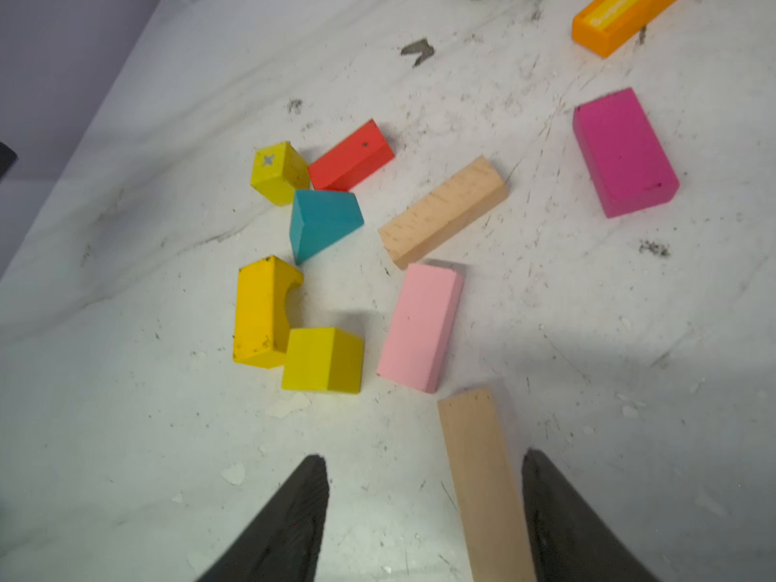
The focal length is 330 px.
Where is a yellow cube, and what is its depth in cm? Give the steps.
Position in the image: (278, 170)
Edge pixels: (258, 191), (300, 154)
Apparent span = sqrt((300 - 258)^2 + (191 - 154)^2) = 56 px
Physical span: about 3.9 cm
Depth = focal length * physical span / apparent span = 330 * 3.9 / 56 = 23.0 cm
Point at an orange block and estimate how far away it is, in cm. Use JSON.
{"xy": [605, 25], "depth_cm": 19.1}
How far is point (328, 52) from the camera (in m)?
0.310
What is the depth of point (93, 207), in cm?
38.2
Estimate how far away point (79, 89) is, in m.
0.499
